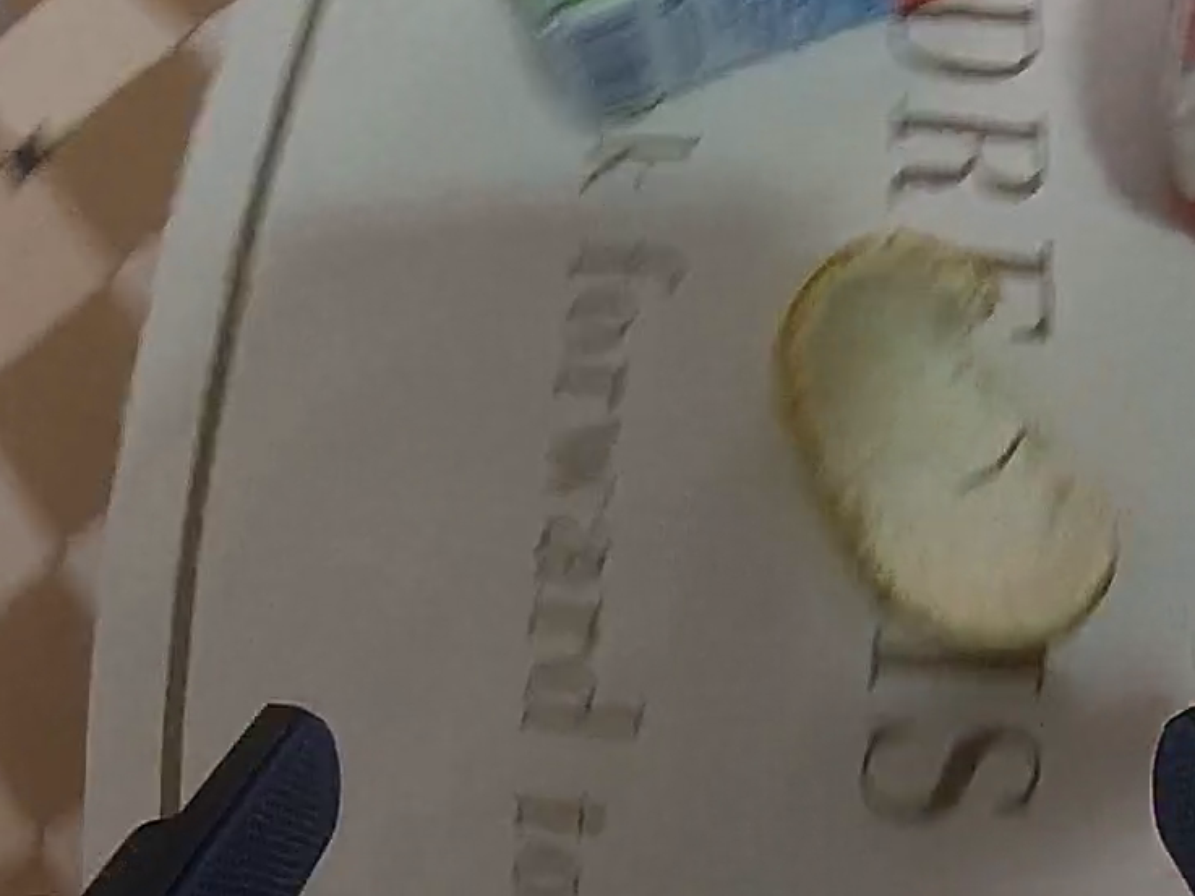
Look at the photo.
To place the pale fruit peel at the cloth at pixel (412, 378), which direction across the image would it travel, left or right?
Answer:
left
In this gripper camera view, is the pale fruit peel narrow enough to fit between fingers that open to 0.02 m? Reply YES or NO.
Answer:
NO
